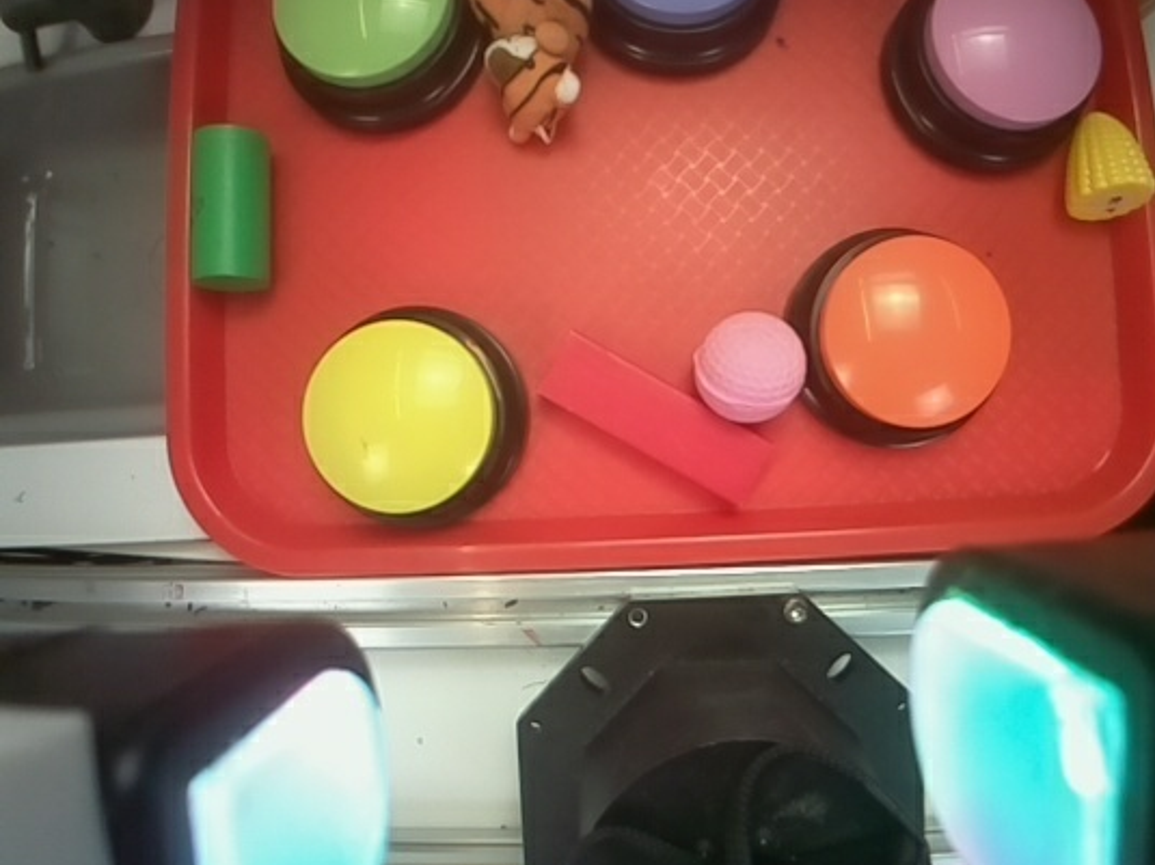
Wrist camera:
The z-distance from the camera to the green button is 0.257 metres.
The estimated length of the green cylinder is 0.063 metres.
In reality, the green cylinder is 0.029 metres wide.
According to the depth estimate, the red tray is 0.280 metres from the camera.
